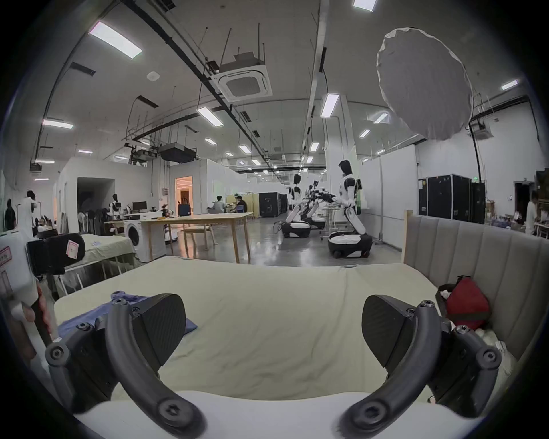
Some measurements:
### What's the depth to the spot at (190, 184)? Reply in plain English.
7.15 m from the camera.

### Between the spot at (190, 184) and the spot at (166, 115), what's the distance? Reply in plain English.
3.52 m or so.

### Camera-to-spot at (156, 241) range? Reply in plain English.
About 2.40 m.

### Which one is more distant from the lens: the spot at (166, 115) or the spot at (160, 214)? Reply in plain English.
The spot at (166, 115) is further away.

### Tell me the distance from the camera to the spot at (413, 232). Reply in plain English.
Its depth is about 0.80 m.

